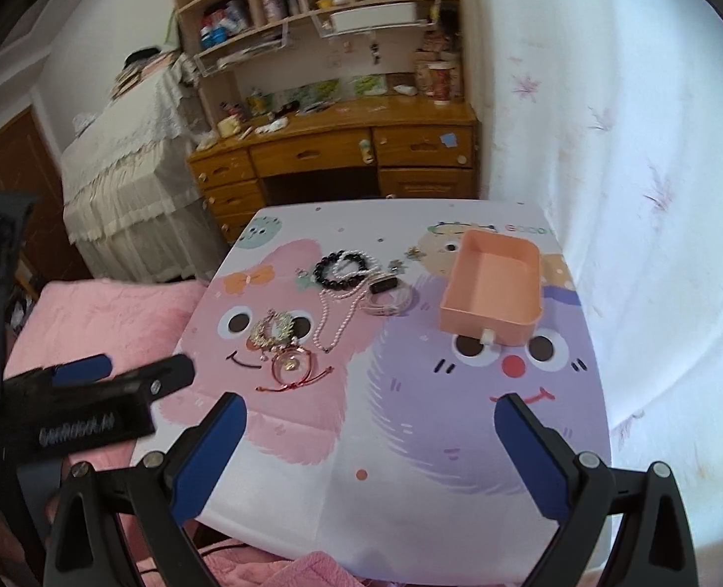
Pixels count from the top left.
which nearer the spot at pixel column 295, row 399 vs the peach tray seen at column 491, row 289:
spot at pixel column 295, row 399
depth reading for the spot at pixel column 427, row 114 (centimetres):
88
camera depth of the spot at pixel column 556, row 487 (centimetres):
6
nearer to lens (the spot at pixel column 389, row 506 / the spot at pixel column 206, row 373):
spot at pixel column 389, row 506
viewer distance to the spot at pixel column 288, row 161 (centimetres):
106
